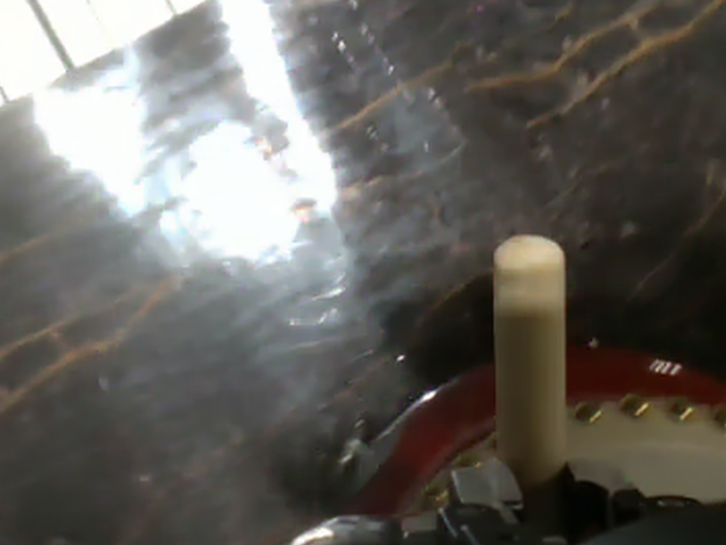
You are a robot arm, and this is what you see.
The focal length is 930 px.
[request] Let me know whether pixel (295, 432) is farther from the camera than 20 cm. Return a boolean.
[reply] true
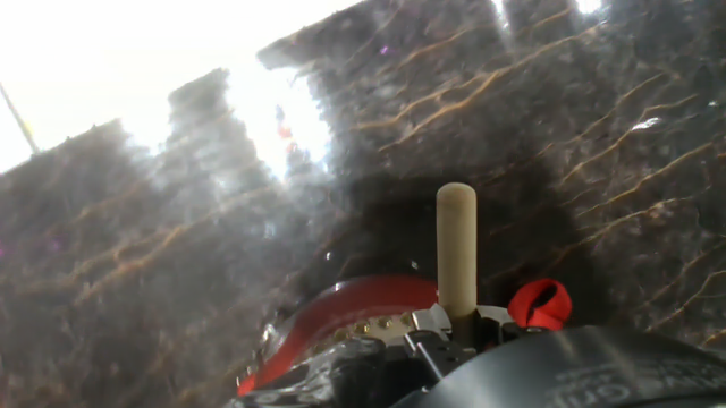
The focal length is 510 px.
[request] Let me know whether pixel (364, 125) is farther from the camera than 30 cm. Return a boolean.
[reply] true
